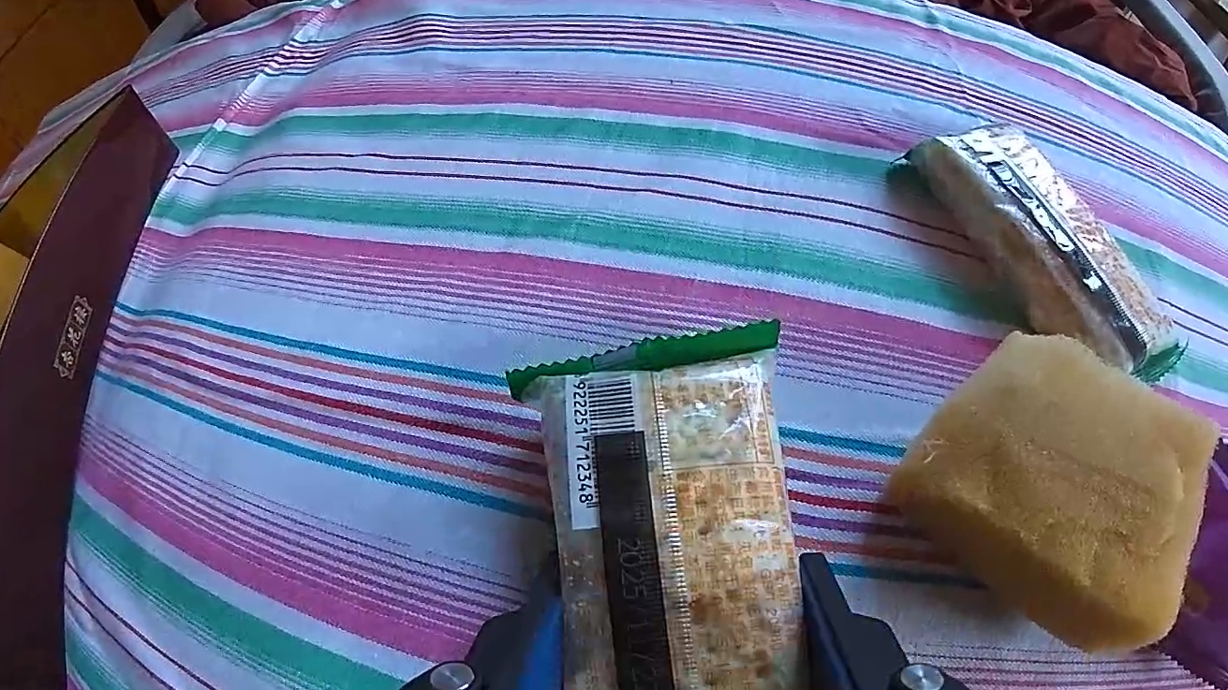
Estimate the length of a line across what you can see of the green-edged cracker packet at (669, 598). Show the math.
Real span ≈ 4.4 cm
Opposite edges: (565, 613), (798, 581)
Span in pixels = √((798 − 565)² + (613 − 581)²) = 235 px
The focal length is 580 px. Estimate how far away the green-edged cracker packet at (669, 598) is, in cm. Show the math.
Depth = focal length × real span ÷ span in pixels = 580 × 4.4 ÷ 235 = 10.9 cm
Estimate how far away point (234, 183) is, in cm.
17.5
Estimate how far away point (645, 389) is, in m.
0.118
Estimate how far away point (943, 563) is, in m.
0.123
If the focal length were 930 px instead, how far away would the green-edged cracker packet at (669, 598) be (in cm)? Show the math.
Depth = focal length × real span ÷ span in pixels = 930 × 4.4 ÷ 235 = 17.4 cm
